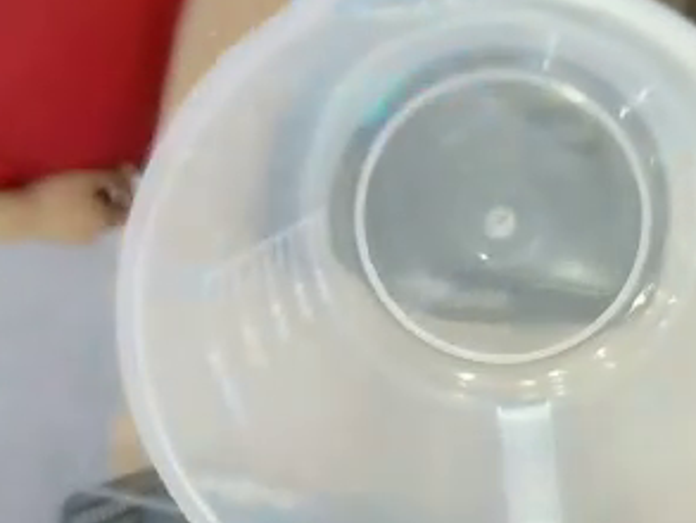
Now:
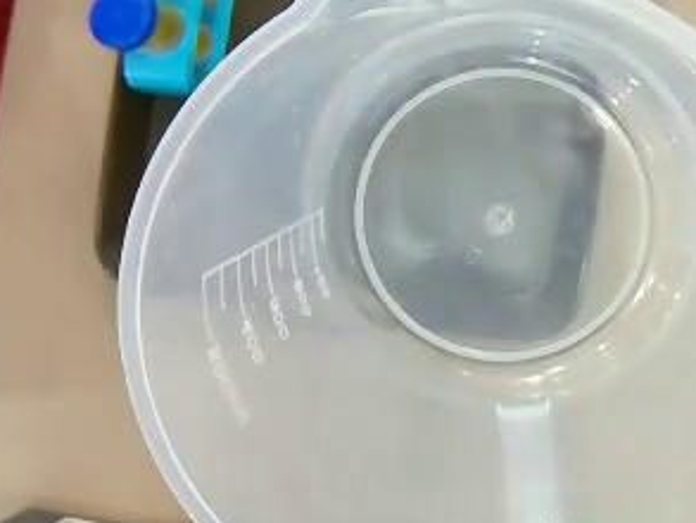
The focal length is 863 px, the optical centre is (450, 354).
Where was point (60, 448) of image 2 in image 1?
hidden
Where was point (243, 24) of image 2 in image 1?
hidden
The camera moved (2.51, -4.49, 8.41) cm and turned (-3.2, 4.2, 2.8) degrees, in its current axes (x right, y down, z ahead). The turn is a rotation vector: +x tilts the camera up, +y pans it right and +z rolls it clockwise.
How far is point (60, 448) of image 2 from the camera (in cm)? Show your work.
Same point in image 1: hidden, so can't triangulate
Depth by eye ~ 52.7 cm
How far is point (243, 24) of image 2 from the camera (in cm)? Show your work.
Same point in image 1: hidden, so can't triangulate
Depth by eye ~ 48.3 cm
